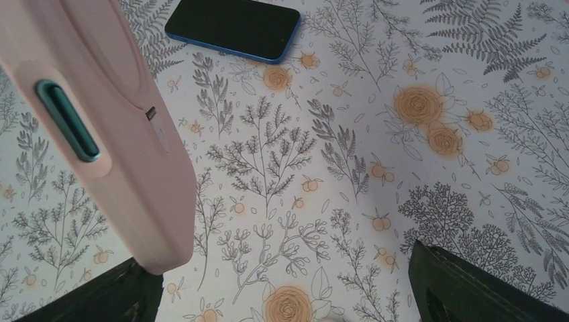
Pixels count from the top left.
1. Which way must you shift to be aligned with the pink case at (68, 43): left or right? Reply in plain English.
For alignment with the pink case at (68, 43), the direction of travel is left.
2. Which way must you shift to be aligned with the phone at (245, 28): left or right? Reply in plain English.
For alignment with the phone at (245, 28), the direction of travel is left.
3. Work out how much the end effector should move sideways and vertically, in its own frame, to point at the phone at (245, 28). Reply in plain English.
In the tool frame, pointing the fingers straight at the phone at (245, 28) calls for a shift of 2.1 inches left and 2.8 inches up.
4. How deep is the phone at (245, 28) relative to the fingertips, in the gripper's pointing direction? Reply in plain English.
Ignoring sideways offset, the phone at (245, 28) is ahead of the fingertips along the gripper's axis by 10.8 inches.
